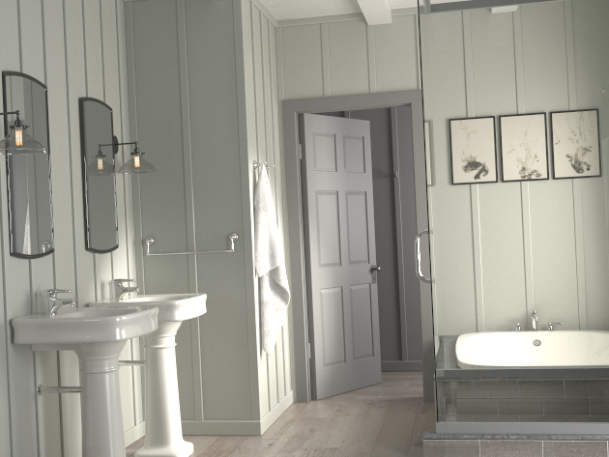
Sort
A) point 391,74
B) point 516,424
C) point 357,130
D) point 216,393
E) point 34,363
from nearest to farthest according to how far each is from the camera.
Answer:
1. point 516,424
2. point 34,363
3. point 216,393
4. point 391,74
5. point 357,130

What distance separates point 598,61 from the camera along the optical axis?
121 inches

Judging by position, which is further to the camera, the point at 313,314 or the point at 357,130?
the point at 357,130

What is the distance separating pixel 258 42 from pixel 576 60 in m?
2.96

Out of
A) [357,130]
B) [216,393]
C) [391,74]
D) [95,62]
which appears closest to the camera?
[95,62]

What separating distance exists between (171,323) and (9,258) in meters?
1.12

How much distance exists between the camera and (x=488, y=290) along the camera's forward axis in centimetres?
315

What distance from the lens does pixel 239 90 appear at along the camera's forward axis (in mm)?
5229

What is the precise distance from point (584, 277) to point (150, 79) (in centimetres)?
319

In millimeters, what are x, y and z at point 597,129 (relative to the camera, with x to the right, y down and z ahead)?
(1046, -352, 3085)

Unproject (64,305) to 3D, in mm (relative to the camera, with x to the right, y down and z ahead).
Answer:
(-1135, 365, 3998)

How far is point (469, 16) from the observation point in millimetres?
3164

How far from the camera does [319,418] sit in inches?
221

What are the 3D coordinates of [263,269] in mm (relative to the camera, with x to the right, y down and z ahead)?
(-255, 251, 5265)

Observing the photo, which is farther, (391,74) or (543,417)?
(391,74)

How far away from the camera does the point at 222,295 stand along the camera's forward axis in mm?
5257

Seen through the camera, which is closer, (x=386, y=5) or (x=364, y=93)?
(x=386, y=5)

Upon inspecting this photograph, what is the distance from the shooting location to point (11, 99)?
389 centimetres

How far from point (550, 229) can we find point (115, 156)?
2.87 meters

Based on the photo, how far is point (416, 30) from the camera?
6050mm

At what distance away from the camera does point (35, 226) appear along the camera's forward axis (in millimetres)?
4058

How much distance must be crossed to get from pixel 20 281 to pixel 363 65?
3140 mm

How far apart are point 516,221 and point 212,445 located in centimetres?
263
